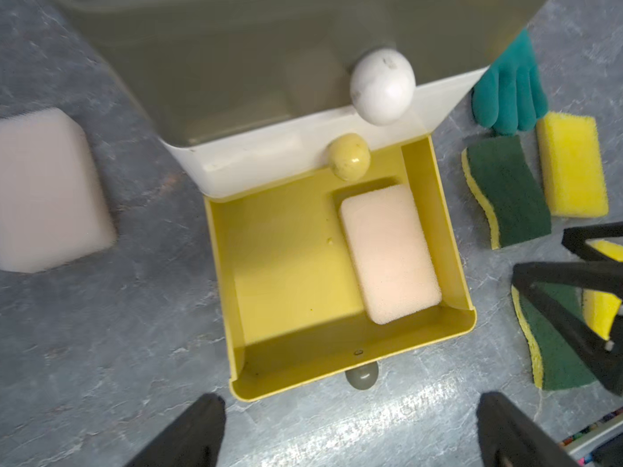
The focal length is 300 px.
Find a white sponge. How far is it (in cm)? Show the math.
Pixel: (27, 155)
Edges: (16, 116), (60, 264)
Size in pixels = sqrt((60 - 16)^2 + (264 - 116)^2) = 154 px
Physical size ≈ 11.4 cm
Depth = focal length * physical size / size in pixels = 300 * 11.4 / 154 = 22.2 cm
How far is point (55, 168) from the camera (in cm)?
23.4
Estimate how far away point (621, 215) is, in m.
0.379
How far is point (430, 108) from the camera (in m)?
0.198
